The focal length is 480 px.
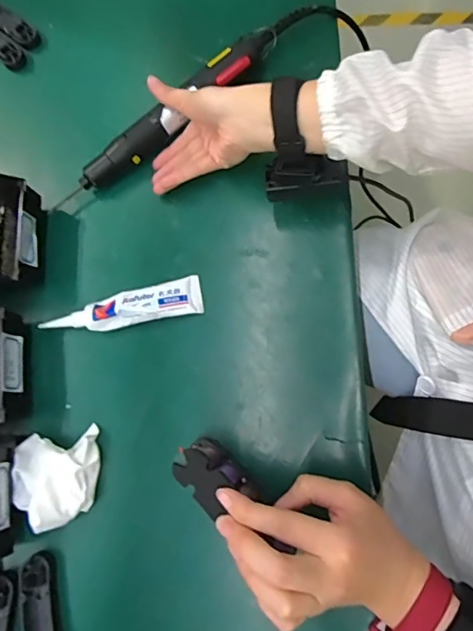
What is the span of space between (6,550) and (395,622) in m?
0.319

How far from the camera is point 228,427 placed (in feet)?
1.539

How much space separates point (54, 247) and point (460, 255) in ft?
1.351

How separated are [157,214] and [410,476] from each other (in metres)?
0.377

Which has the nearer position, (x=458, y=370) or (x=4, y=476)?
(x=458, y=370)

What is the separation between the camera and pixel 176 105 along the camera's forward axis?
1.537 feet

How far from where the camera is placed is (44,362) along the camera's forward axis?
518 mm

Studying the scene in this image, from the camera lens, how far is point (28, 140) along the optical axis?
0.580 m

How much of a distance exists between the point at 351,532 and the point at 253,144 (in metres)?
0.316

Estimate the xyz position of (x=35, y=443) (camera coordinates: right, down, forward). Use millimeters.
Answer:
(-178, 112, 467)

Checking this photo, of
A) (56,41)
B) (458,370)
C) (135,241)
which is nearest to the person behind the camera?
(458,370)

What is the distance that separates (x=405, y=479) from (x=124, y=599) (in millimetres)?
288

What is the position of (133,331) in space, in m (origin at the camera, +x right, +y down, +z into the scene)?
(-0.096, 0.013, 0.479)

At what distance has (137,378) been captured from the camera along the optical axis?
482mm

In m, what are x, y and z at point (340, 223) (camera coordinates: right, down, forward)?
(0.105, -0.092, 0.466)

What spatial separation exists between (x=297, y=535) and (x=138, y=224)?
32.8cm

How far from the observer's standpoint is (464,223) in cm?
50.3

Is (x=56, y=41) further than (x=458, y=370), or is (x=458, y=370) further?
(x=56, y=41)

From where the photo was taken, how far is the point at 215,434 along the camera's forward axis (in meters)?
0.472

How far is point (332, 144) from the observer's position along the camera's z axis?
0.372 m

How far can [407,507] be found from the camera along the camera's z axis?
51.9 cm

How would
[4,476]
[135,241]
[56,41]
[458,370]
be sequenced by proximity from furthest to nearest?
1. [56,41]
2. [135,241]
3. [4,476]
4. [458,370]

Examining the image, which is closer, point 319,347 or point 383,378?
point 319,347
